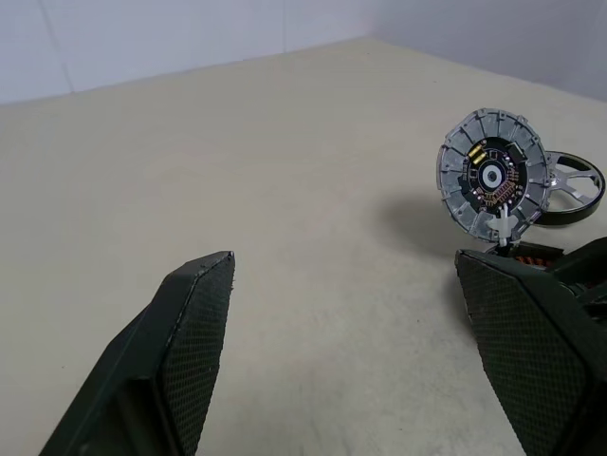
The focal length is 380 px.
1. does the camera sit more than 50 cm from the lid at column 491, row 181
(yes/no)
no
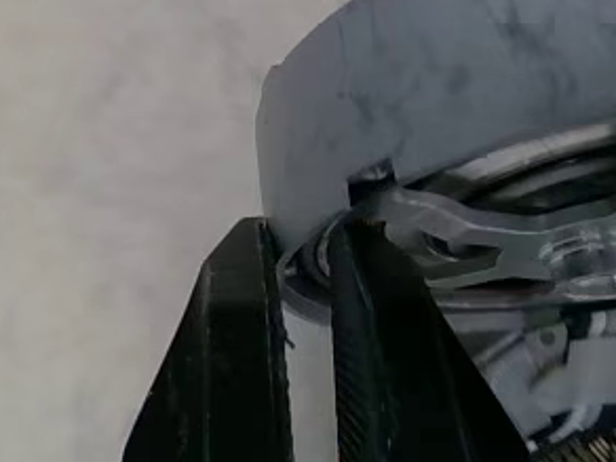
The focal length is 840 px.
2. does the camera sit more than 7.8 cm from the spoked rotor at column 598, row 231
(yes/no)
yes
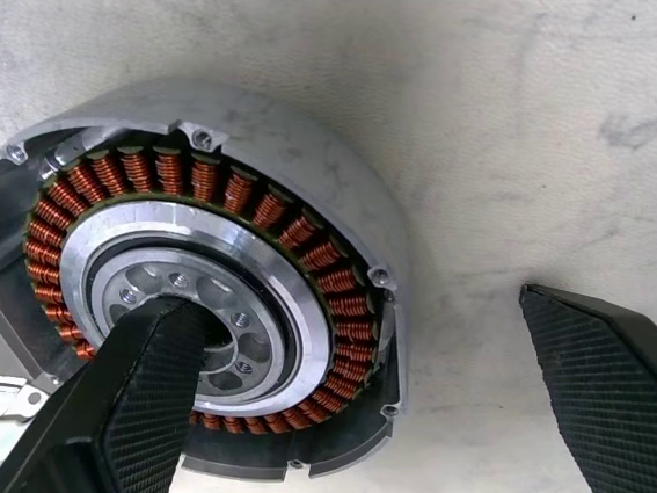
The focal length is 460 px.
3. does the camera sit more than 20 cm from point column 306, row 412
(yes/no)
no
